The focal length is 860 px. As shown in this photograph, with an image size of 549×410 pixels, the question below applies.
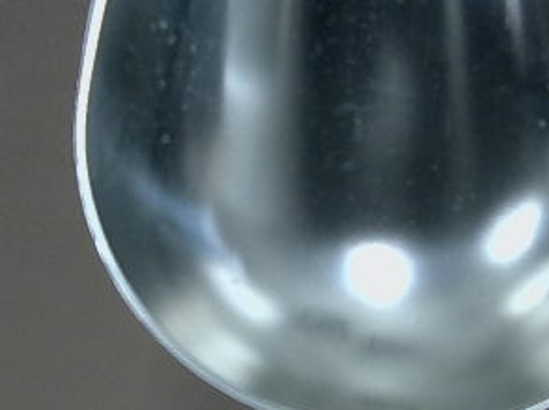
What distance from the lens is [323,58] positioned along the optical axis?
150mm

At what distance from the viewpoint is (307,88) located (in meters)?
0.149

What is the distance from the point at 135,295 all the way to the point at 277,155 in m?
0.035

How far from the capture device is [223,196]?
0.463 feet

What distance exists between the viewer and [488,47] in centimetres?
14.9

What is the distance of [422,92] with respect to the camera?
0.487 feet

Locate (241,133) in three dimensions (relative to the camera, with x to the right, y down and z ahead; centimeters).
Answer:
(-0.5, -1.2, 14.5)

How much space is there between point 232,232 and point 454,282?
37mm

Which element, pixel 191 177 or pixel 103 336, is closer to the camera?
pixel 191 177

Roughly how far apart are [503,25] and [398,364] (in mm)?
62

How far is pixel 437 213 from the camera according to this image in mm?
142

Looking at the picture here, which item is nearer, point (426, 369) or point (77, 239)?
point (426, 369)

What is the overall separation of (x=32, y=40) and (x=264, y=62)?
161mm

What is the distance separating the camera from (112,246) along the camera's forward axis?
128mm

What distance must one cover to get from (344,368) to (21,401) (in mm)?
195

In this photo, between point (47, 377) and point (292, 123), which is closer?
point (292, 123)

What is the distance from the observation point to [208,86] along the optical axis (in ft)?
0.479

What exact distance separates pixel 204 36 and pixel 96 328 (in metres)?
0.167

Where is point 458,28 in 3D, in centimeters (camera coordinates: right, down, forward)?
(3.2, -3.0, 15.0)

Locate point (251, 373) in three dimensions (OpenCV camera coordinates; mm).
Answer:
(-4, 25, 129)

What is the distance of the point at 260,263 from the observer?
0.138 metres
